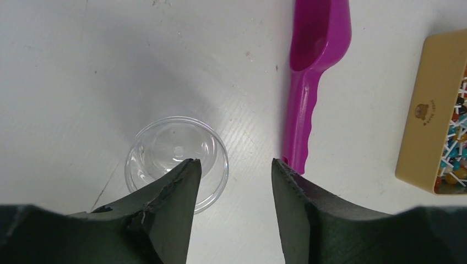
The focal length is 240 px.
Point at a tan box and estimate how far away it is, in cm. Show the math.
Location: (443, 60)
Edge pixels: (431, 36), (431, 192)
Apparent size = 192 - 36 = 156 px
Real size ≈ 18.5 cm
Distance = focal length · real size / apparent size = 240 · 18.5 / 156 = 28.5 cm
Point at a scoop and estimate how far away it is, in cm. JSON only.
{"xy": [321, 37], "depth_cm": 21.0}
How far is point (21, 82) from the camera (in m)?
0.21
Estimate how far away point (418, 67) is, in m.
0.30
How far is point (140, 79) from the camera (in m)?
0.23
